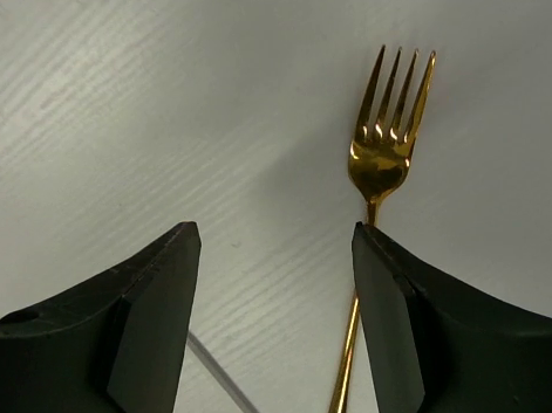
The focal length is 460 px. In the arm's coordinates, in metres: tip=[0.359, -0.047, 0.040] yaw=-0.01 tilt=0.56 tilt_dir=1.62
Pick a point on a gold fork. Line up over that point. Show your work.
Gold fork: pixel (389, 142)
Spot straight below the gripper: (279, 193)
Error right in the picture: about 0.043 m
Error up in the picture: about 0.021 m
Picture right, in the arm's axes = (cos(yaw), sin(yaw)) = (cos(-0.01), sin(-0.01)) = (1.000, -0.010)
Picture up, in the arm's axes = (-sin(yaw), cos(yaw)) = (0.010, 1.000)
Move = error right * picture right + error up * picture up = 0.043 * (1.000, -0.010) + 0.021 * (0.010, 1.000) = (0.043, 0.021) m
Goal = tip + move = (0.359, -0.047) + (0.043, 0.021) = (0.402, -0.026) m
Length of the move = sqrt(0.043^2 + 0.021^2) = 0.048 m
Lined up to begin with (within 0.02 m)? 0.048 >= 0.02, so no
